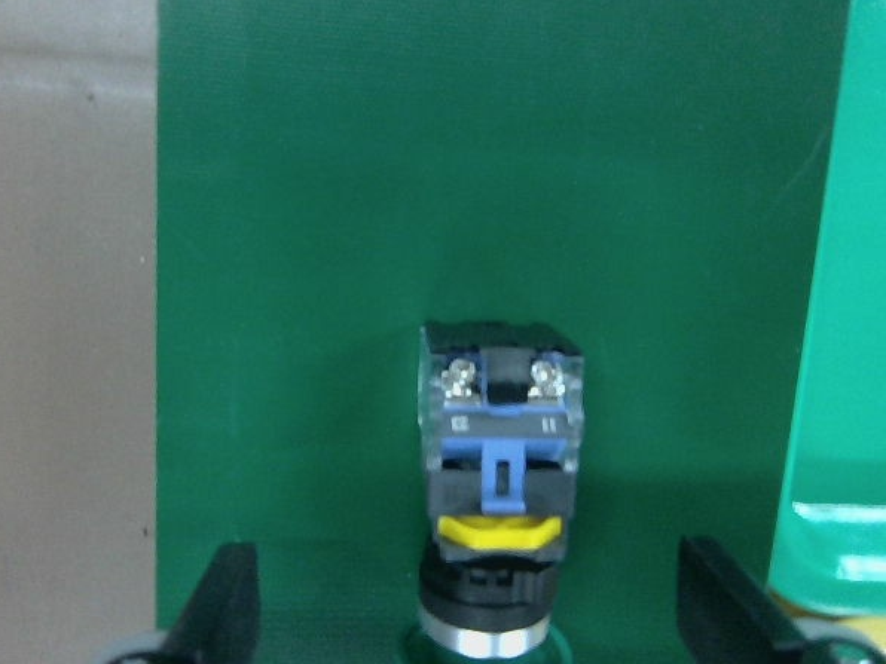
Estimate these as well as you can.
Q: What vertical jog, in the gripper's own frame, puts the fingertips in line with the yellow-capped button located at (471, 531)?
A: Nudge it 1.2 cm up.
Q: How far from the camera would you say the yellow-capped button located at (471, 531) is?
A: It's about 14.5 cm away.
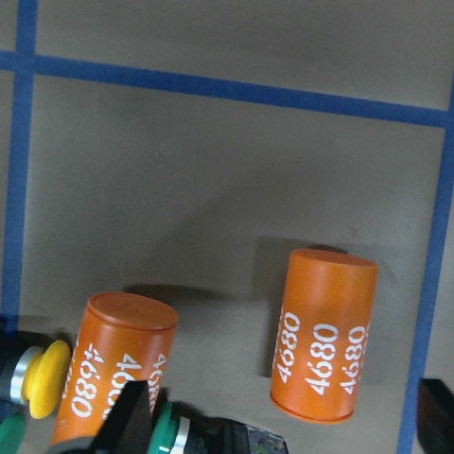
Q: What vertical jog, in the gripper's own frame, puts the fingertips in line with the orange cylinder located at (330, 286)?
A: Nudge it 2.5 cm up.
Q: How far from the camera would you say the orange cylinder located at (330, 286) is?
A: It's about 20.5 cm away.
